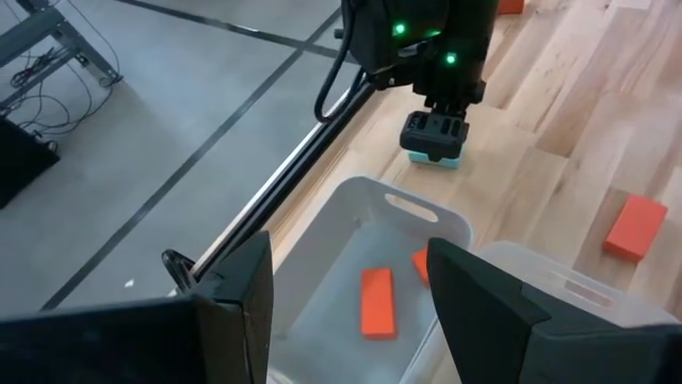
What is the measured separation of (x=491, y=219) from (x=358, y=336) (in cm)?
18.7

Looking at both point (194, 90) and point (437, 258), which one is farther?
point (194, 90)

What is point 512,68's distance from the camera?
1.575 ft

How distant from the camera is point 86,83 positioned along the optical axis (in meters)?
2.645

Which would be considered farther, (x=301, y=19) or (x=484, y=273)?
(x=301, y=19)

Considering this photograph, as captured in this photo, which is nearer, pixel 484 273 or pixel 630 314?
pixel 484 273

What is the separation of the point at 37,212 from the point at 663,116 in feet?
8.936

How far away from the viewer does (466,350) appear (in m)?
0.083

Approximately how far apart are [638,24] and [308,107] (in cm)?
153.8

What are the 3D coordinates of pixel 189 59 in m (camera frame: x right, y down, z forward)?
(-1.116, -0.981, 2.478)

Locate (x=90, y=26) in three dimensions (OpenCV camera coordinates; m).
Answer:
(-2.264, -1.507, 3.048)

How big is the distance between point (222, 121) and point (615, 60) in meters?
1.897

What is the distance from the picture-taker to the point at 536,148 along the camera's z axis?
1.324 feet

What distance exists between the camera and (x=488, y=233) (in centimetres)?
36.5

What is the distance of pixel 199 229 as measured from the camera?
5.301 feet

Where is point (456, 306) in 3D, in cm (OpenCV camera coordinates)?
(2.9, 2.8, 8.7)

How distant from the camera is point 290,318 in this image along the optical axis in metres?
0.358

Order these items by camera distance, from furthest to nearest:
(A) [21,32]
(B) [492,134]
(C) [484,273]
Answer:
(A) [21,32] > (B) [492,134] > (C) [484,273]

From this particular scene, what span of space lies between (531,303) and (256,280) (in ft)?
0.183

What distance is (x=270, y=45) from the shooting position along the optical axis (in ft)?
7.550

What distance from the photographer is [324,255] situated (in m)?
0.369

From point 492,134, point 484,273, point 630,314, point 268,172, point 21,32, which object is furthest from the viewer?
point 21,32

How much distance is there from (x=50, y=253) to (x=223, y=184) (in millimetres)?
1031
